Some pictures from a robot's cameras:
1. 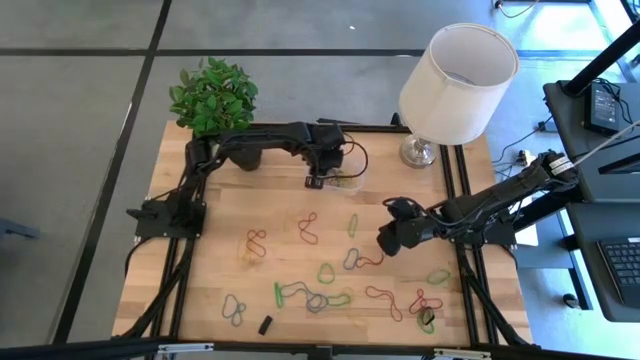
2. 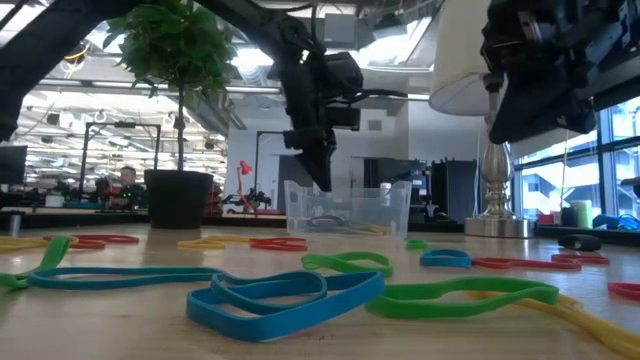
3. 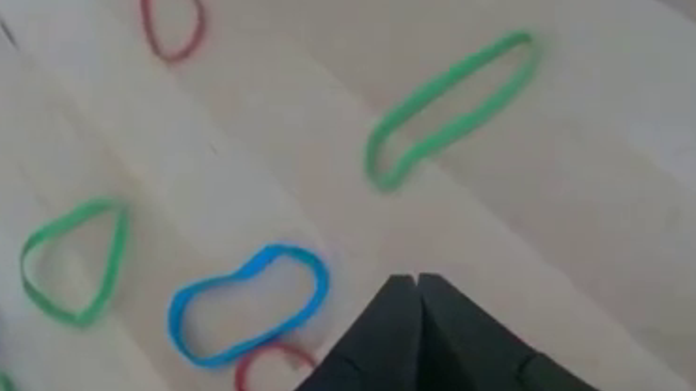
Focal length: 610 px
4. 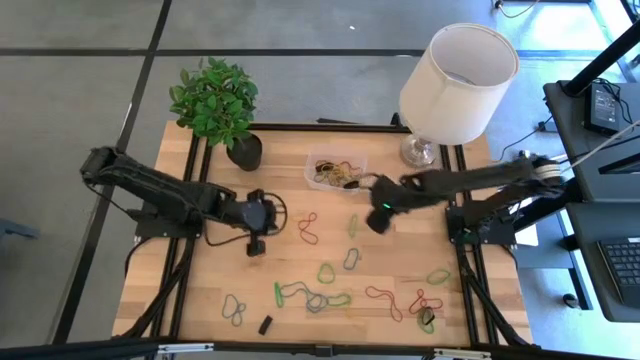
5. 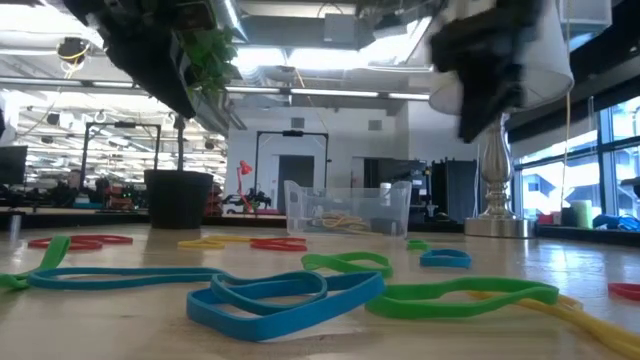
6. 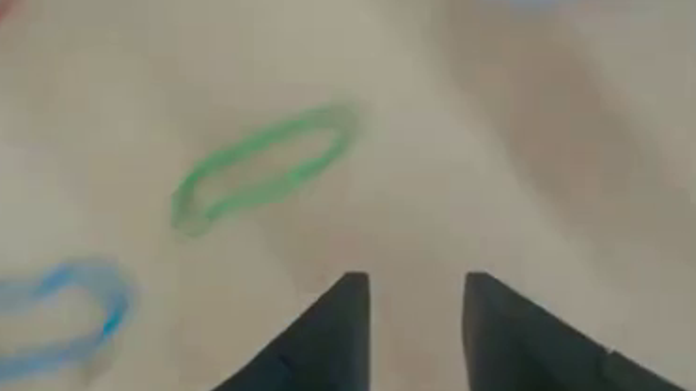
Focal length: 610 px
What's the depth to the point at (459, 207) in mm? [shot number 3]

Depth: 220 millimetres.

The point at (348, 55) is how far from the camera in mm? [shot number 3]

Around 252 millimetres.

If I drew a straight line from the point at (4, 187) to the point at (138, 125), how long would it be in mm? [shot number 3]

86 millimetres or so.

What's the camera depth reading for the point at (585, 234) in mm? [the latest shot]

About 226 millimetres.

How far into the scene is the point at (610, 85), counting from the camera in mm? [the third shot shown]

About 210 millimetres.

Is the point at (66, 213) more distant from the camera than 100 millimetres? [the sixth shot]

Yes

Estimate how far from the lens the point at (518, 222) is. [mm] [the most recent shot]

It's roughly 228 millimetres from the lens.

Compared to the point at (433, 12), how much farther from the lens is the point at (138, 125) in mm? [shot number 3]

About 45 millimetres.

